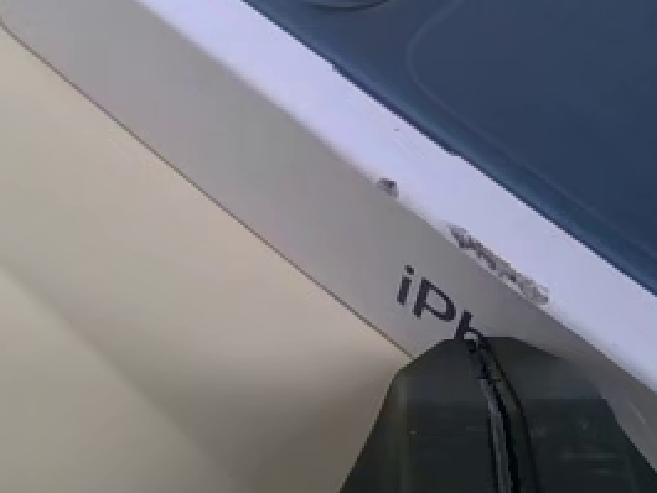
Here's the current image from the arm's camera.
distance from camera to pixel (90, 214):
0.122 m.
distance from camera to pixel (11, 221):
0.120 m.
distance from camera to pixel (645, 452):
0.090 m.
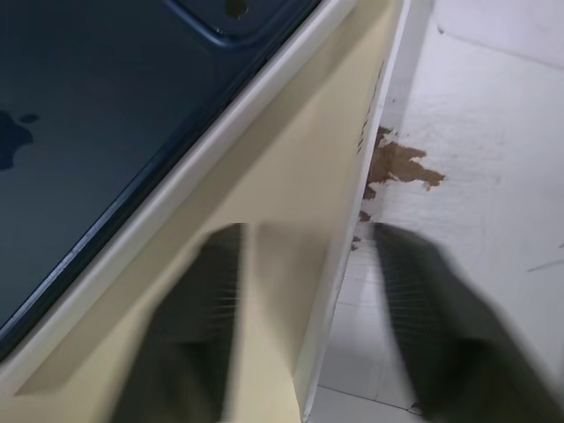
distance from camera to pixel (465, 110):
0.132 m.
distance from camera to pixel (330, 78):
0.124 m.
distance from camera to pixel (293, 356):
0.114 m.
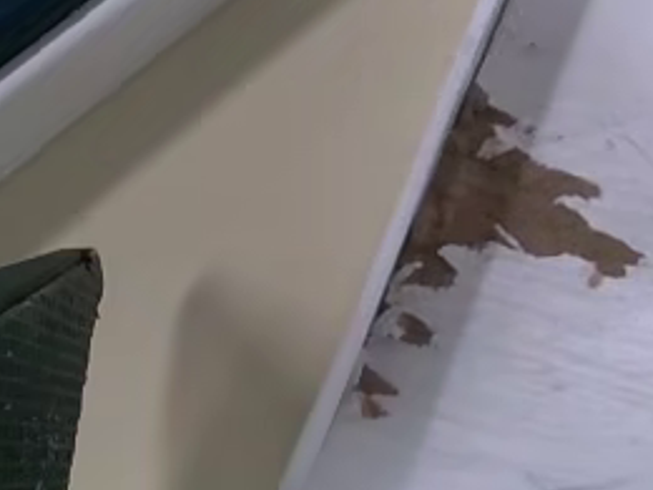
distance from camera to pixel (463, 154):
0.133 m.
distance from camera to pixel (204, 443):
0.121 m.
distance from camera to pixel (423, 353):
0.127 m.
